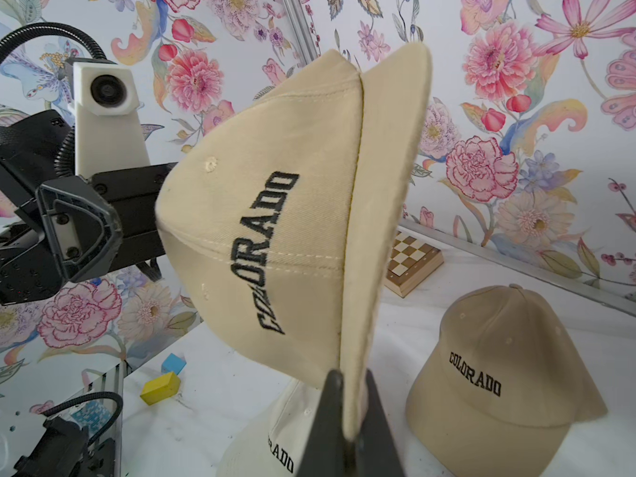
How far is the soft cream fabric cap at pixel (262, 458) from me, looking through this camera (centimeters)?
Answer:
40.3 cm
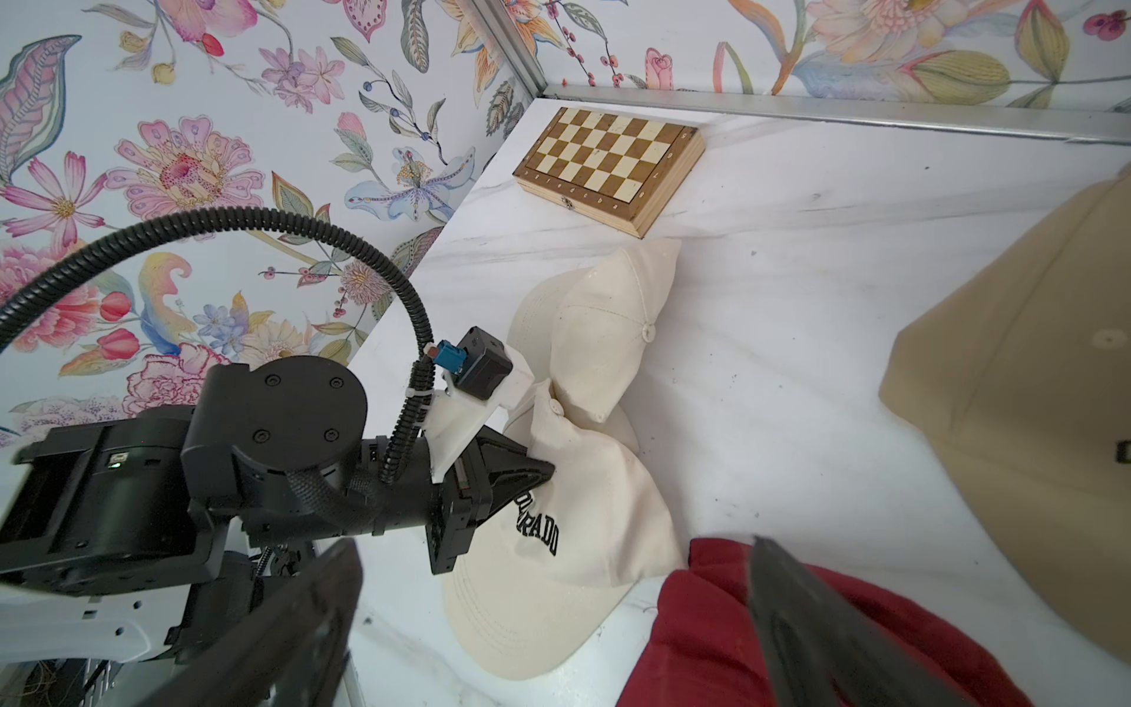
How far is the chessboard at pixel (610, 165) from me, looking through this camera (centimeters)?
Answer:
46.4 cm
